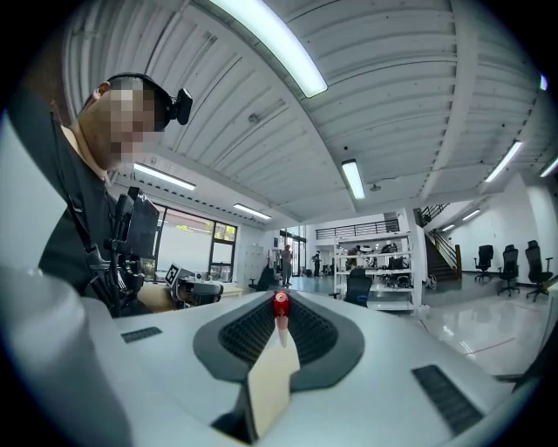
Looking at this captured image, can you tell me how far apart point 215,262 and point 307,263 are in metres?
3.853

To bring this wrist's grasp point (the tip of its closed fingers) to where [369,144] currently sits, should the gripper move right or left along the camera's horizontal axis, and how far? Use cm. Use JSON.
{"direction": "right", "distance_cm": 124.2}

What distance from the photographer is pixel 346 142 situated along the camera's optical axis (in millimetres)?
1539

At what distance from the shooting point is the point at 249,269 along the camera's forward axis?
14.074 ft

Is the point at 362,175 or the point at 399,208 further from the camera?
the point at 399,208

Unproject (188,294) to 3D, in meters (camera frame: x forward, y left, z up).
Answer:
(0.288, 0.252, -0.184)

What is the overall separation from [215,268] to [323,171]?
426.1 cm

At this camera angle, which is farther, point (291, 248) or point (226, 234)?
point (291, 248)

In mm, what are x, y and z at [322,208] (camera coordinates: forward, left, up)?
(3749, -1176, 539)

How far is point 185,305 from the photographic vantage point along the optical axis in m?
0.282

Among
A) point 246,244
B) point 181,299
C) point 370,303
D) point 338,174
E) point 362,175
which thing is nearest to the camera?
point 181,299

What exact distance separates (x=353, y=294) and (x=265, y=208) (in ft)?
9.521

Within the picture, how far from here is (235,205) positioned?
2899mm

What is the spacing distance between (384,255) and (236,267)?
4.394 metres

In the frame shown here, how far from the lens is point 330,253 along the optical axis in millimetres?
5838

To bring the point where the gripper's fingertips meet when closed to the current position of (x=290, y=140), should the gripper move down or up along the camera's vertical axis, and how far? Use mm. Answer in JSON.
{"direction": "up", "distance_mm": 1223}

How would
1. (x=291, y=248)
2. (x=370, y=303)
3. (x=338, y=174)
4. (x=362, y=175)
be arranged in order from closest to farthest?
(x=338, y=174) < (x=362, y=175) < (x=370, y=303) < (x=291, y=248)

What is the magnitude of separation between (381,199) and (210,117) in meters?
3.940

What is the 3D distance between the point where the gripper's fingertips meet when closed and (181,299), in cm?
34.5

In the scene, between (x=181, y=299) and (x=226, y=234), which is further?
(x=226, y=234)

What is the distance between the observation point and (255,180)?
252.5 centimetres

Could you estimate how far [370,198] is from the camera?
9.760ft

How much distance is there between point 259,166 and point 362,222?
6.421m

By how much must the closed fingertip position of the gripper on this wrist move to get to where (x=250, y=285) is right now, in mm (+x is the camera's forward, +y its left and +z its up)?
(3805, 991, -1801)

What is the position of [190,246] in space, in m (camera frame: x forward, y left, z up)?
(3.489, 2.773, -0.606)

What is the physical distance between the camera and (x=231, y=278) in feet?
14.515

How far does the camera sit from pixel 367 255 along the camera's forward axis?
8.910 ft
